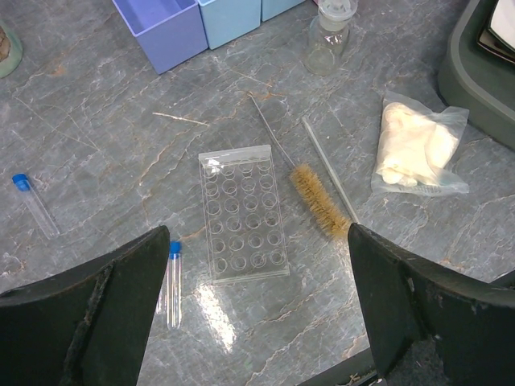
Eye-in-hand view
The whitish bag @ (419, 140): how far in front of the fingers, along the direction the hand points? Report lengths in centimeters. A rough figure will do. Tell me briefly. 18 cm along the approach axis.
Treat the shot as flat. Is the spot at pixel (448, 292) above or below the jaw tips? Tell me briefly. The spot at pixel (448, 292) appears below the jaw tips in the shot.
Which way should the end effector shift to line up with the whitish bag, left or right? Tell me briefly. Easy: right.
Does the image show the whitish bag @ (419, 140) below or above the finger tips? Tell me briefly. In the image, the whitish bag @ (419, 140) is above the finger tips.
